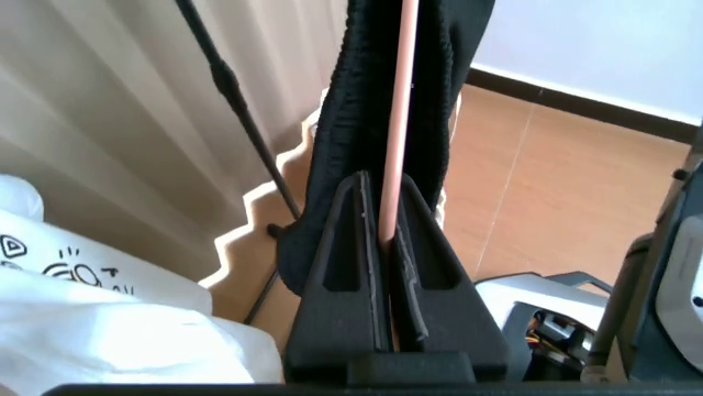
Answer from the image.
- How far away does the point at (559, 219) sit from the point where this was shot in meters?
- 1.28 meters.
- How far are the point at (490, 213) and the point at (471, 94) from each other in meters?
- 0.62 meters.
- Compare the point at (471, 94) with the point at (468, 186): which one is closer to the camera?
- The point at (468, 186).
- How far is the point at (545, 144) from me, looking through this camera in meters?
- 1.44 meters.
